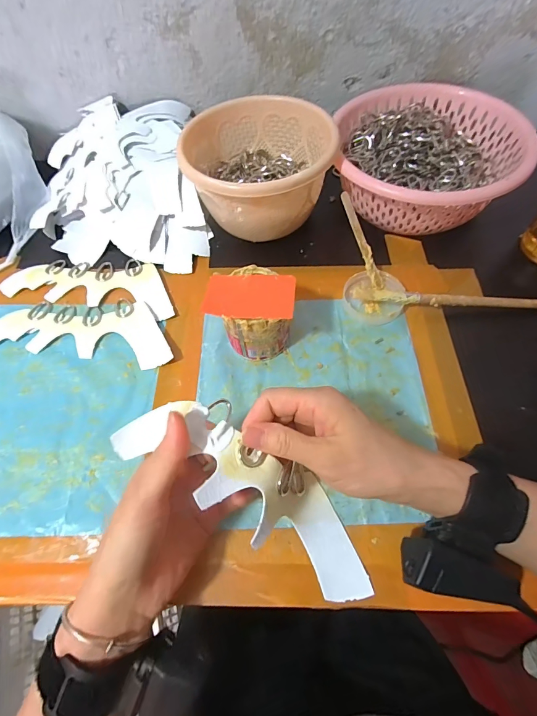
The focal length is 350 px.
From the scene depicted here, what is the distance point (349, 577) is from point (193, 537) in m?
0.122

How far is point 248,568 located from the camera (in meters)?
0.275

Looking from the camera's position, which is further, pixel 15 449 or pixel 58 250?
pixel 58 250

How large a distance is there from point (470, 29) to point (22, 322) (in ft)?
2.092

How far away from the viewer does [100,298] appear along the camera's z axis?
1.355 feet

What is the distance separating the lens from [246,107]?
43.3cm

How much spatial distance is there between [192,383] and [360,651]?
356 mm

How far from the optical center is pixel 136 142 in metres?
0.455

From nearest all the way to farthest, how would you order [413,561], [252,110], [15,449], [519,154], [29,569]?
[413,561]
[29,569]
[15,449]
[519,154]
[252,110]

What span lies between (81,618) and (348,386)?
0.265 m

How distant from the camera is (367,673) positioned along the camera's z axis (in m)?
0.376

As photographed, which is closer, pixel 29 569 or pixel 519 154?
pixel 29 569

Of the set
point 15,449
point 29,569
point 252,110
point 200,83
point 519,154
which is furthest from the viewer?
point 200,83

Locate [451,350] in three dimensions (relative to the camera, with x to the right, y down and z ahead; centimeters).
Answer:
(18.6, -0.8, 35.5)

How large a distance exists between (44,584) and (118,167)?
1.491ft

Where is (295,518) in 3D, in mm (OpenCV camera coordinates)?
(22, 127, 276)

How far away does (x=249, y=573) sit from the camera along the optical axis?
27.4 cm

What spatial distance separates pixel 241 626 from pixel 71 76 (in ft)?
2.428

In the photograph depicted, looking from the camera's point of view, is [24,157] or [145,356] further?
[24,157]

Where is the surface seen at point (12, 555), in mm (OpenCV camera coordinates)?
(-211, 163, 289)

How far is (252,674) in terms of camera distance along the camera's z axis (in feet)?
1.242

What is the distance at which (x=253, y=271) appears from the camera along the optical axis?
0.335m

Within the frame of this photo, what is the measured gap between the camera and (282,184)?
36.0 centimetres
